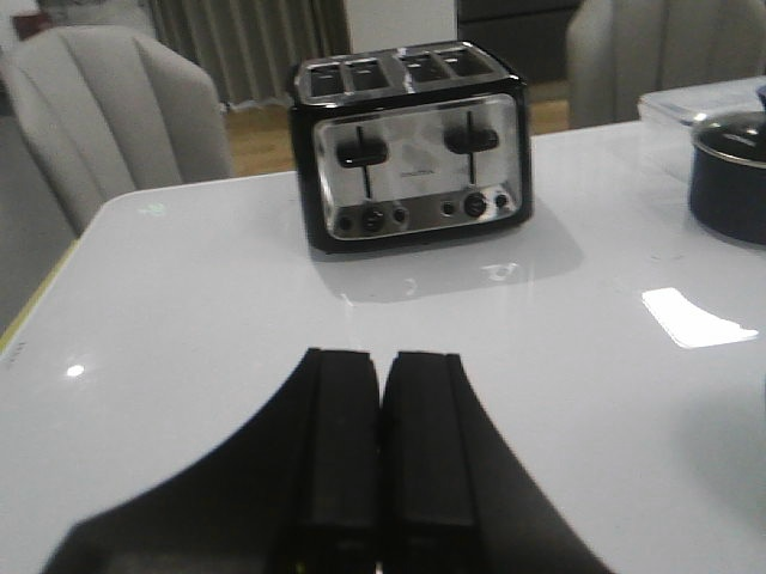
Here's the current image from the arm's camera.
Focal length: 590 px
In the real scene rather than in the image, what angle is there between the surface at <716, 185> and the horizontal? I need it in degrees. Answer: 82 degrees
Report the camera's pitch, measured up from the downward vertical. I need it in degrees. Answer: 57 degrees
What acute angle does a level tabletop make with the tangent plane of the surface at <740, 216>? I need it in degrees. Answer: 86 degrees
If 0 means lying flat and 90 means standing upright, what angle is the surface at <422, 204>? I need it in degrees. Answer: 73 degrees
